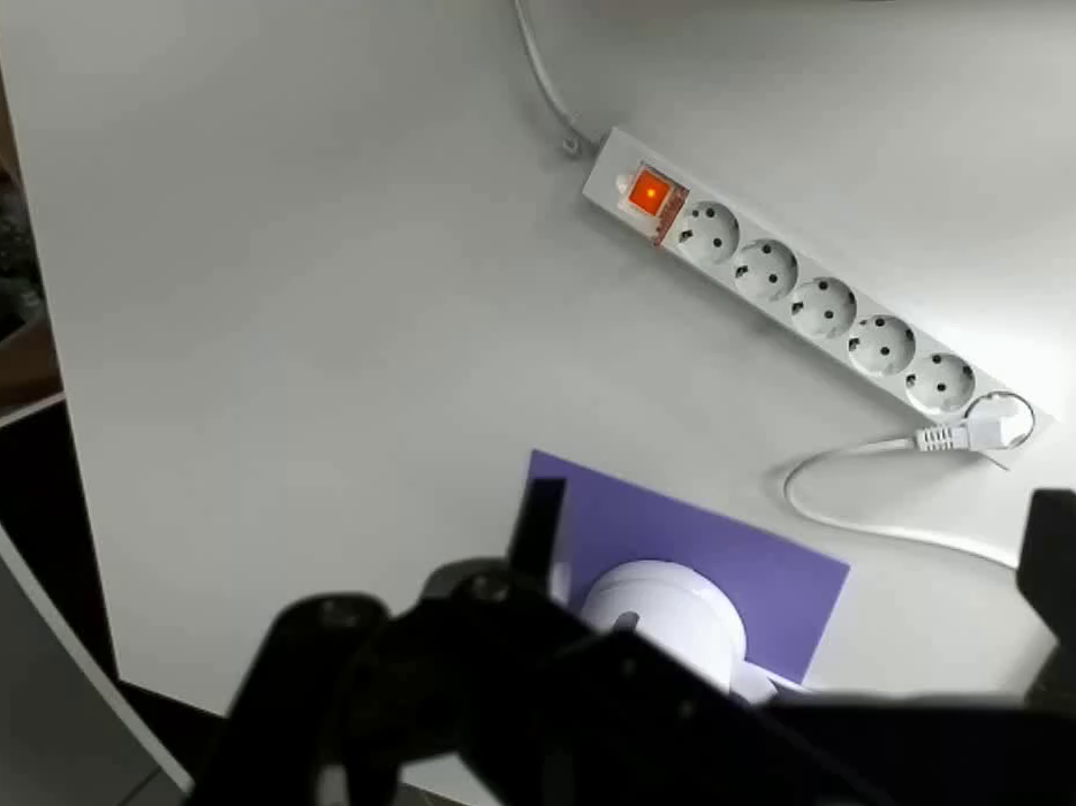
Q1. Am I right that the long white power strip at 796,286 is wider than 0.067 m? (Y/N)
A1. N.

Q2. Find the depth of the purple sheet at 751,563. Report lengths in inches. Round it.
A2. Looks like 26 in.

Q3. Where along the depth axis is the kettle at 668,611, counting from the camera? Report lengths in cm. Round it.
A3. About 62 cm from the camera.

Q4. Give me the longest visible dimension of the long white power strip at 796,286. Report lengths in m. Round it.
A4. close to 0.28 m

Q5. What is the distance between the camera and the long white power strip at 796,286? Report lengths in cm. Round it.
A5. It's 52 cm away.

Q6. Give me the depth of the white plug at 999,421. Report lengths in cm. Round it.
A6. Approximately 50 cm.

